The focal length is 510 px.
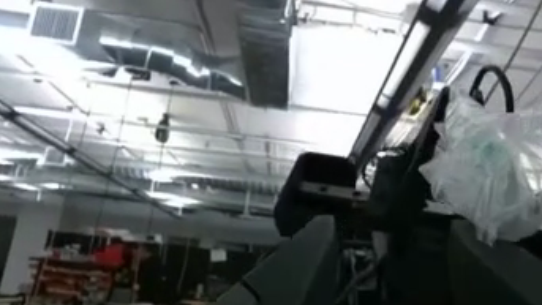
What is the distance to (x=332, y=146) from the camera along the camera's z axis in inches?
187.33

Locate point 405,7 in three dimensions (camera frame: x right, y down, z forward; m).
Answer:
(0.792, -0.858, 2.930)

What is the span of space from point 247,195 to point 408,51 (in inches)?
125.71

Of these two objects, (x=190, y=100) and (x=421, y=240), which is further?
(x=190, y=100)

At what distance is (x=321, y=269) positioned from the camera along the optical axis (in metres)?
0.08

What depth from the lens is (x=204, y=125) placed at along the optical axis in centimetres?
510.7

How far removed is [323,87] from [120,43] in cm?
144.2

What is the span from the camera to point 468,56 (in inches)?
127.59

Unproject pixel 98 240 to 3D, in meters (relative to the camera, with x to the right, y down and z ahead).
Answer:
(-1.629, 0.851, 5.216)

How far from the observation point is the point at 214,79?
12.400 feet

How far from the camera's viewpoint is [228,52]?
3.89m

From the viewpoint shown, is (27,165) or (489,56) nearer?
(489,56)

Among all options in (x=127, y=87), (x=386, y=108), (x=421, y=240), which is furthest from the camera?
(x=127, y=87)

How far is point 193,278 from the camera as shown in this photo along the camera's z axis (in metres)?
5.07

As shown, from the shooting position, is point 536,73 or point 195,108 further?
point 195,108

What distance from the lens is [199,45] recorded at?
12.504 ft

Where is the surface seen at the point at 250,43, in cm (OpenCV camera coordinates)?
(-11.6, -67.8, 323.3)

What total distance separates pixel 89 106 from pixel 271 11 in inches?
106.73

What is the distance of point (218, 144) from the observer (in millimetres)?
5314

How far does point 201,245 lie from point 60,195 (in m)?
1.49

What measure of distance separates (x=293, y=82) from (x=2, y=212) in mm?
3226

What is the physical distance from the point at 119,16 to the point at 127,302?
2.68 meters

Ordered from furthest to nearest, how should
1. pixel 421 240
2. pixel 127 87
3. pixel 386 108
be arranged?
1. pixel 127 87
2. pixel 386 108
3. pixel 421 240
